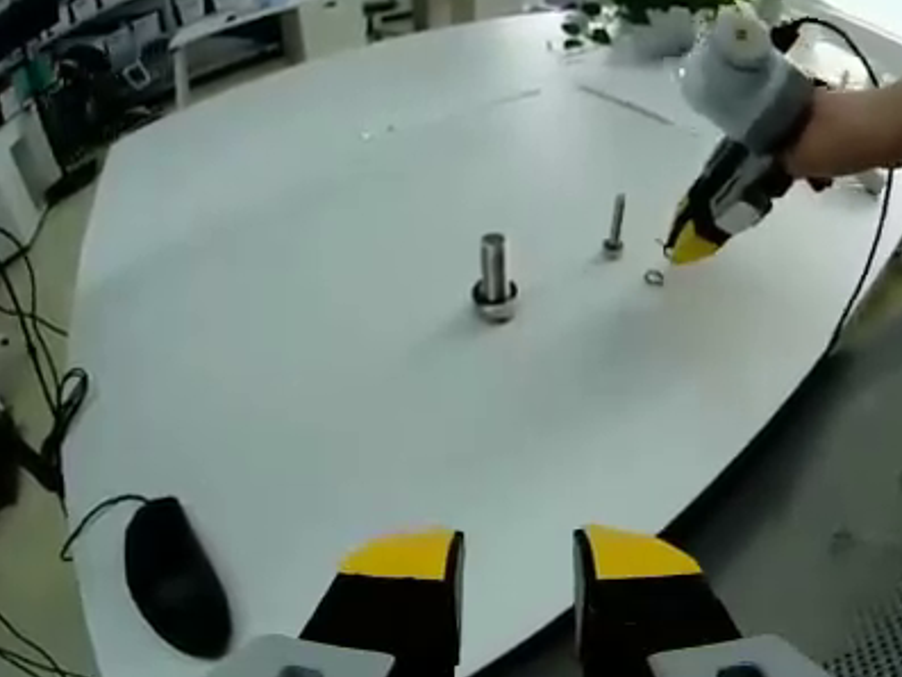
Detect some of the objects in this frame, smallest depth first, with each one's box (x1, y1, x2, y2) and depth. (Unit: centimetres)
- black computer mouse: [125, 498, 232, 659], 20.5 cm
- large metal bolt: [479, 232, 509, 302], 33.0 cm

